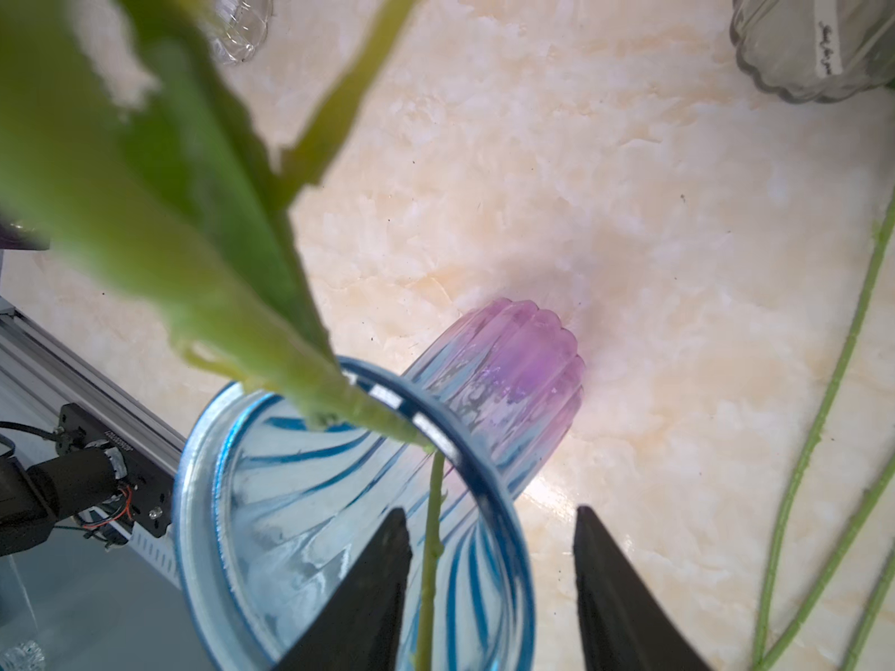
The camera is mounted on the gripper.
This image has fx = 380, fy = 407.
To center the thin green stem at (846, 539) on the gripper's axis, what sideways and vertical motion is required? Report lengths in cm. Right 23.1 centimetres, then down 14.0 centimetres.
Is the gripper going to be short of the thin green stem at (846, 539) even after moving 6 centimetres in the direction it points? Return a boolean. True
